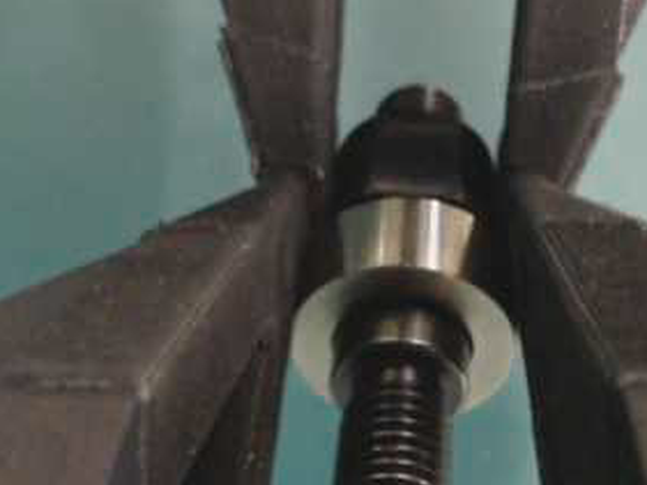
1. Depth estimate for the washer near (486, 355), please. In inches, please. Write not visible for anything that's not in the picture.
6.1 in
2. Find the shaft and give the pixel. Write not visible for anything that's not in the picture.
(397, 449)
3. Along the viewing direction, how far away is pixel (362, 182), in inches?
6.1 in
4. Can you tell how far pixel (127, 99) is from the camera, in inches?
9.7 in
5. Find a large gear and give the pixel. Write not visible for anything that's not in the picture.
not visible
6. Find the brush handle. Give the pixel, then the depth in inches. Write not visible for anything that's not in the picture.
not visible
